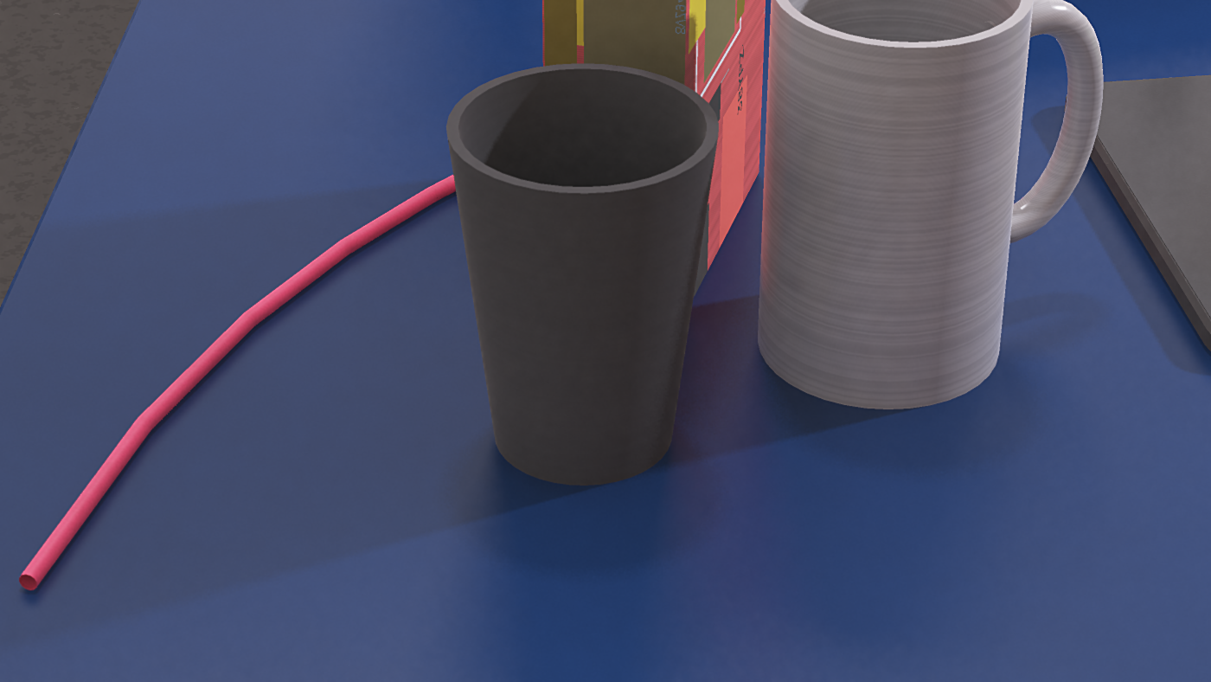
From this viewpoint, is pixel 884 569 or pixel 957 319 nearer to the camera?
pixel 884 569

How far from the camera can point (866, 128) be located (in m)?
0.69

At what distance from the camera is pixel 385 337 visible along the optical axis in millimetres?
761

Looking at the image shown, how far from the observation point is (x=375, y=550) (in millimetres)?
678

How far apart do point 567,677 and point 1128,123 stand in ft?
1.03

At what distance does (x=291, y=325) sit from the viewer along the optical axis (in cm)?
76.6

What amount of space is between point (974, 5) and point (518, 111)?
12.9cm

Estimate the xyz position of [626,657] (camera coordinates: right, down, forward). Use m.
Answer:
(0.005, 0.075, 0.643)

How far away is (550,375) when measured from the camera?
2.230ft

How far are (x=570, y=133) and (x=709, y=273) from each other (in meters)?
0.10

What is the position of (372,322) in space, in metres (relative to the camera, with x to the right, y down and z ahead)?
(-0.066, -0.005, 0.767)

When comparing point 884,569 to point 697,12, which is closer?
point 884,569

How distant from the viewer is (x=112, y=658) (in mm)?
642

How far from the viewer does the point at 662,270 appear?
2.186 ft

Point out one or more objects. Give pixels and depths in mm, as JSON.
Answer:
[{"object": "cup", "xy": [582, 259], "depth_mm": 655}]

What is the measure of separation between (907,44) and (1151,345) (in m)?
0.14

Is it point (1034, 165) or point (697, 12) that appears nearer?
point (697, 12)

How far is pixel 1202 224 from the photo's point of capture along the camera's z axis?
79.9 cm
